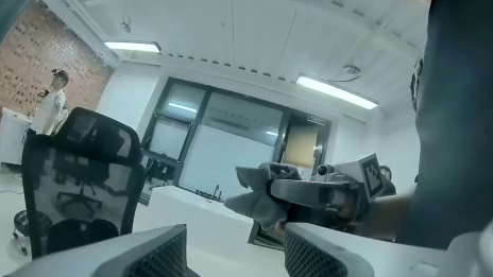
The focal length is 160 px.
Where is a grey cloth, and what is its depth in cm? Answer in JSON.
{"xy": [256, 205], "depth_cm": 19.1}
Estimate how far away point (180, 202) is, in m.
2.080
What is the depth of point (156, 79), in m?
2.992
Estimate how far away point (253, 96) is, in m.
3.138
